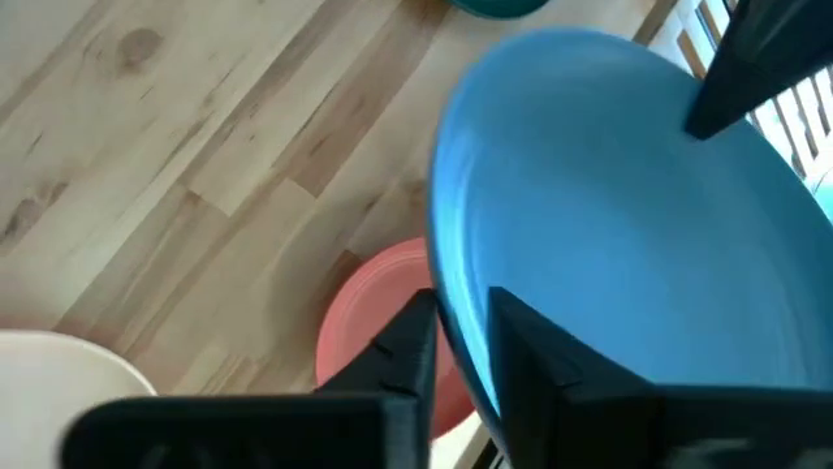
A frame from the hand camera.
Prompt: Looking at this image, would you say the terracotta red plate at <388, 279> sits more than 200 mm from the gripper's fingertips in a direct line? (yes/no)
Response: Yes.

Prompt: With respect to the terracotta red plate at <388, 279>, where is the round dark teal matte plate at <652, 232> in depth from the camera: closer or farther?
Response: Closer.

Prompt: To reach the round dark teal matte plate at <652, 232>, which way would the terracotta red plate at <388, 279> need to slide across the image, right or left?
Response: Right.

